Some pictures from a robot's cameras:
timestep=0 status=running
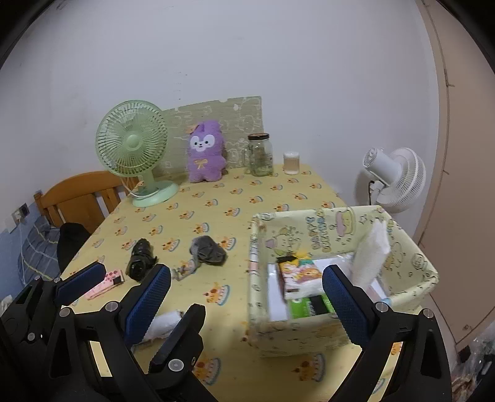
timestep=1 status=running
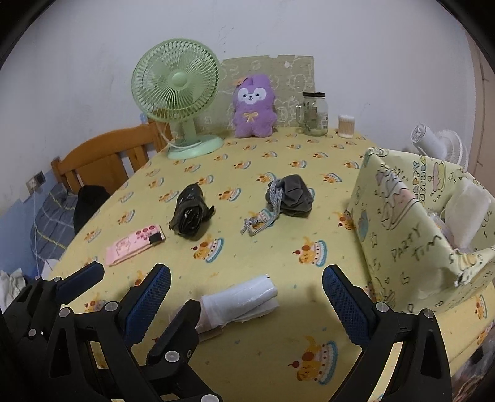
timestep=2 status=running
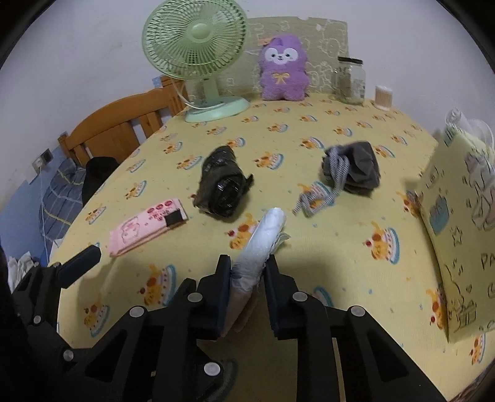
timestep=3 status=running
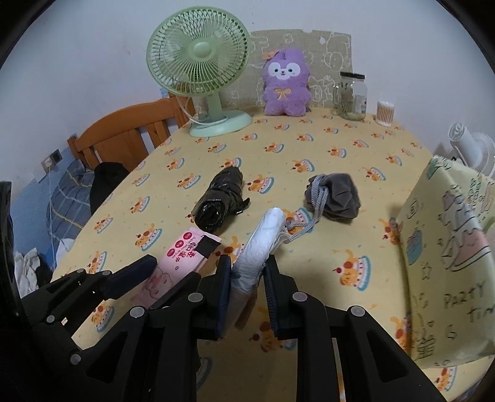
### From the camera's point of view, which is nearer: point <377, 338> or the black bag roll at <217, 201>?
Point <377, 338>.

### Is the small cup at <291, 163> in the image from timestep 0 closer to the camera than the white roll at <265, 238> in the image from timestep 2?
No.

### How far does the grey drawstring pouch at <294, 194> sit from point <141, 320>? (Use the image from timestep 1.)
About 19.2 centimetres.

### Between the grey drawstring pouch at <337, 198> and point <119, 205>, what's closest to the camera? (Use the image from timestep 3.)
The grey drawstring pouch at <337, 198>.

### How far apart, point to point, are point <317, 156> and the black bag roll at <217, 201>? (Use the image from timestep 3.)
About 20.7 centimetres.

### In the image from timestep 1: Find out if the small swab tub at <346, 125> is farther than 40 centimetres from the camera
Yes.

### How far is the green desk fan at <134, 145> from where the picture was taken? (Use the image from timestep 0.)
About 41.0 centimetres.

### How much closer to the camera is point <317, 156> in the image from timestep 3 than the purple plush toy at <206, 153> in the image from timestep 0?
31.2 centimetres.

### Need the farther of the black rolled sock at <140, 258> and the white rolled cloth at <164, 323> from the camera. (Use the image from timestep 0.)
The black rolled sock.

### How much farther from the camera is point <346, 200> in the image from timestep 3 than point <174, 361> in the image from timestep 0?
9.8 centimetres.

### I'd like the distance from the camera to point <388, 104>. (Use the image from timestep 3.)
About 35.3 centimetres.

